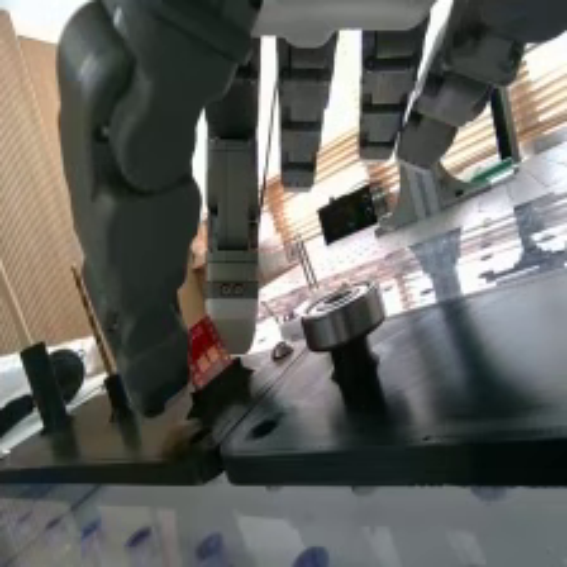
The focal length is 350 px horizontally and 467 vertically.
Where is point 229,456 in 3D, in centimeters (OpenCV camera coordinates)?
(-1.5, 3.3, 8.7)

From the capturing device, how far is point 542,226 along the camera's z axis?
17.7 centimetres

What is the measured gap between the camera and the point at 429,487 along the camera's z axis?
0.206 feet

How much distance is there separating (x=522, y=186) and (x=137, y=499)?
381 mm

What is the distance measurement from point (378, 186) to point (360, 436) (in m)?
2.580

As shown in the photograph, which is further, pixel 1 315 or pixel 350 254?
pixel 1 315

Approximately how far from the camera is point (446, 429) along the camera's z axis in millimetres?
61

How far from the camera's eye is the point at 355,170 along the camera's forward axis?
8.496 ft

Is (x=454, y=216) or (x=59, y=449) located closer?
(x=59, y=449)

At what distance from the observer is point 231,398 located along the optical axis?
12.4cm

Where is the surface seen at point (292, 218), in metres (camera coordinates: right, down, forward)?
(0.046, -0.419, 3.031)

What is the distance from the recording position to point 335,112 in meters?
2.621

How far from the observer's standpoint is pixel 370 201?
2458 mm

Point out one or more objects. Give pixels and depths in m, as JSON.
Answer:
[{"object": "small red board", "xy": [203, 355], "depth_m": 0.131}]

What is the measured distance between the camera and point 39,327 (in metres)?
2.207

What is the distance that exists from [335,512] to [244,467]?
0.026 m

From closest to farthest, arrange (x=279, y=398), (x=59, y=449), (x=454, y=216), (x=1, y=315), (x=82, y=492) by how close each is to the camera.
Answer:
1. (x=279, y=398)
2. (x=82, y=492)
3. (x=59, y=449)
4. (x=454, y=216)
5. (x=1, y=315)

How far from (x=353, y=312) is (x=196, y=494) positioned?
5.7 centimetres
